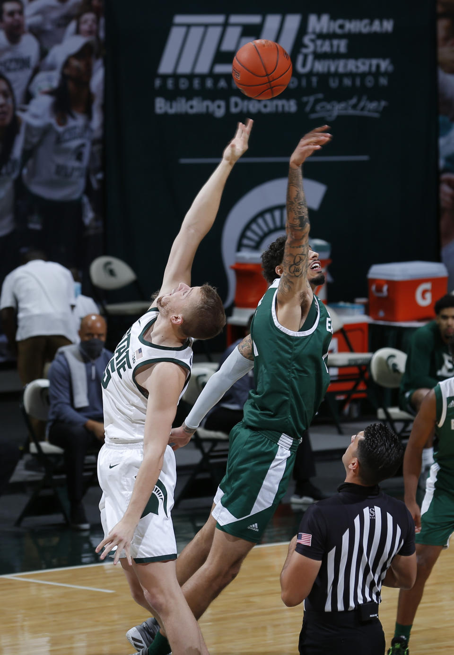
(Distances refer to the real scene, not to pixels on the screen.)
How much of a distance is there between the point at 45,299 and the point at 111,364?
10.5 metres

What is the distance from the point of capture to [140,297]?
23.4 meters

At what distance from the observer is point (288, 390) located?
800 cm

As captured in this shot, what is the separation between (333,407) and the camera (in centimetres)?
1886

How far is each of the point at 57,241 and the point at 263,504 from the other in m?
15.1

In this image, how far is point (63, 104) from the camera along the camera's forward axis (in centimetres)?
2267

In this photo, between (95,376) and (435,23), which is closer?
(95,376)

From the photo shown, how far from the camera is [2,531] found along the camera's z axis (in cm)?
1348

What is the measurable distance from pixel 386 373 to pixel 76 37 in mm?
7667

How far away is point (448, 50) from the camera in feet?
82.6

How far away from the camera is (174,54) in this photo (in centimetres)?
2344

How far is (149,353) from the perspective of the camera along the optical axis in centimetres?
714

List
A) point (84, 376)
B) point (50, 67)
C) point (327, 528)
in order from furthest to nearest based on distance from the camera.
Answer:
point (50, 67) → point (84, 376) → point (327, 528)

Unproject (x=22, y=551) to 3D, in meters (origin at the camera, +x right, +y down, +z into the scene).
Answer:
(-1.25, 1.37, 12.62)

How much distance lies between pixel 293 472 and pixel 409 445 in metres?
6.17

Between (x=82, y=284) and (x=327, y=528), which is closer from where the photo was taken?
(x=327, y=528)

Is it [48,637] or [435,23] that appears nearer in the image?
[48,637]

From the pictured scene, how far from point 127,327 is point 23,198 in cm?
190

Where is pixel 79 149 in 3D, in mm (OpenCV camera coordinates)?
(-1640, -1979, 22984)

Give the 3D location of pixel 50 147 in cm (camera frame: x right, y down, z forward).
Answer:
(-194, -199, 2277)

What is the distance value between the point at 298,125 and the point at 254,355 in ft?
54.3

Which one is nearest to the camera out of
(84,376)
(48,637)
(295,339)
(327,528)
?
(327,528)

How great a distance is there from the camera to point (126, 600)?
10719mm
